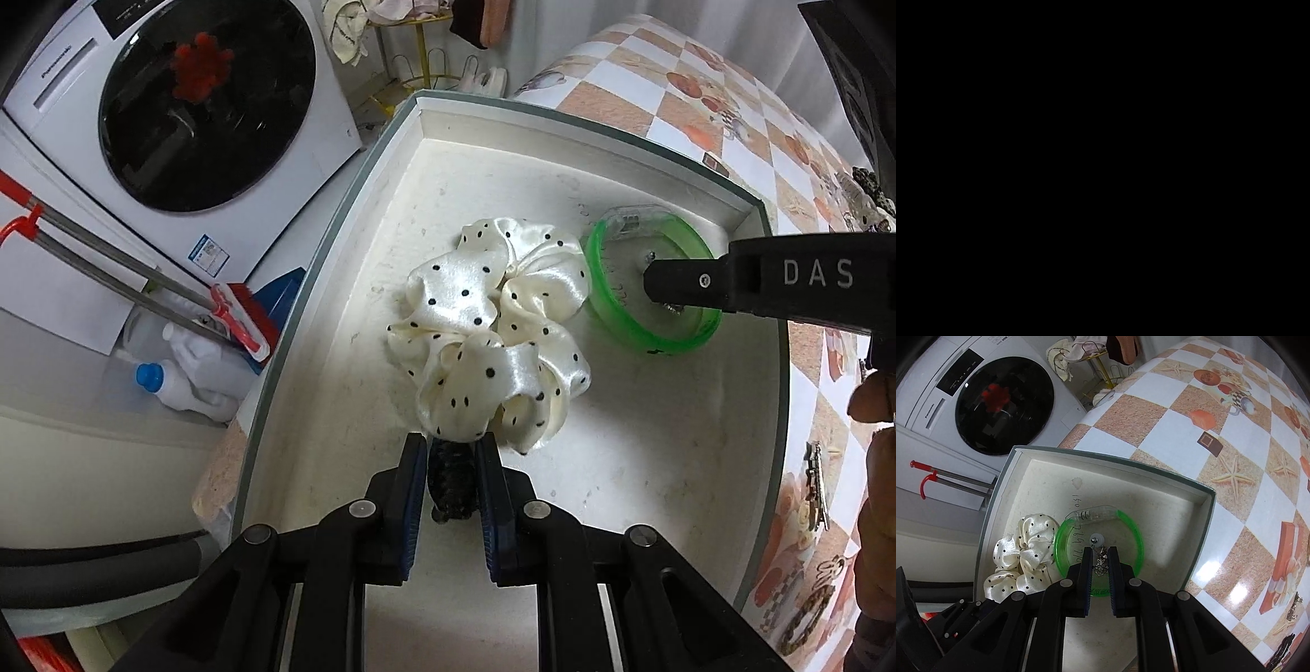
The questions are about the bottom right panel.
viewer distance to the cream polka-dot scrunchie @ (1025,556) - 130 mm
true distance the white box @ (1155,473) to the cream polka-dot scrunchie @ (1025,556) - 127 mm
distance camera to the white box @ (1155,473) - 102 mm
